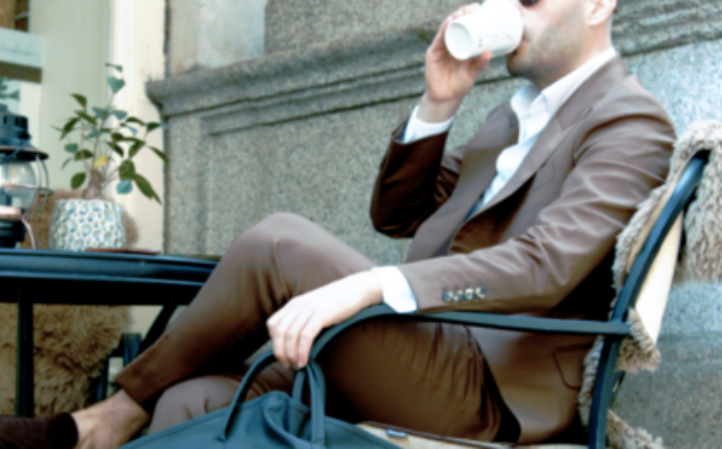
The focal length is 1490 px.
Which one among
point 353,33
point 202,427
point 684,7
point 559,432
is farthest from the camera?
point 353,33

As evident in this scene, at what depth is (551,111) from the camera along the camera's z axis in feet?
8.84

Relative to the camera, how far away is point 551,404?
2.38 m

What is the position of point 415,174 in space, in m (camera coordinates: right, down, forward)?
(0.10, -0.09, 2.85)

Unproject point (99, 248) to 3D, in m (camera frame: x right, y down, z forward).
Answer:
(-0.49, 0.04, 2.78)

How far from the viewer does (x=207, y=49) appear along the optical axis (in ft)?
13.6

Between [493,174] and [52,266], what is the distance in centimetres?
84

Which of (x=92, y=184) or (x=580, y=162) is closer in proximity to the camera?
(x=580, y=162)

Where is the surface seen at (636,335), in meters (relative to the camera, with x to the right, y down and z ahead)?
(0.42, 0.17, 2.32)

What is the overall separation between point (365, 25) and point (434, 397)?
1606 millimetres

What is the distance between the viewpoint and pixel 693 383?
2.85 metres

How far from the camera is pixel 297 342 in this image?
209 cm

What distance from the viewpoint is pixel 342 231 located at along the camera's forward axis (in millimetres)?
3597

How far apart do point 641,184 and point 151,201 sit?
197 centimetres

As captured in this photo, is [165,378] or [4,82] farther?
[4,82]

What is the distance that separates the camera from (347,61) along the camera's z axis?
3.62 meters

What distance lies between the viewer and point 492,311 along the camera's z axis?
2269 millimetres

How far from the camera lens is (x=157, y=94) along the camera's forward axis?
413 cm

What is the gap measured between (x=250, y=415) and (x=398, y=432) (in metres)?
0.31

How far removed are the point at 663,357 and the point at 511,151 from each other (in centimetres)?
53

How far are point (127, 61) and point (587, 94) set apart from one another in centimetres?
184

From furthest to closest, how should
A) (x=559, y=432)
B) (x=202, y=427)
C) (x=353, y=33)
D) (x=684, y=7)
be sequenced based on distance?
(x=353, y=33), (x=684, y=7), (x=559, y=432), (x=202, y=427)
